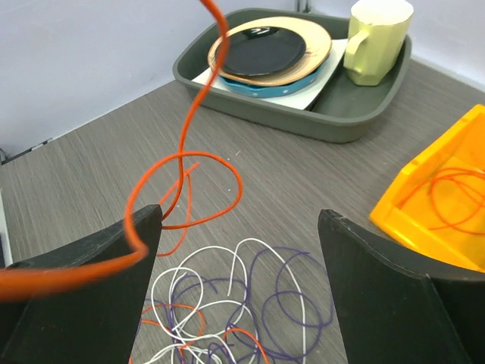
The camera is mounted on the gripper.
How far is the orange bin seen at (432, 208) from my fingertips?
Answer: 30.8 centimeters
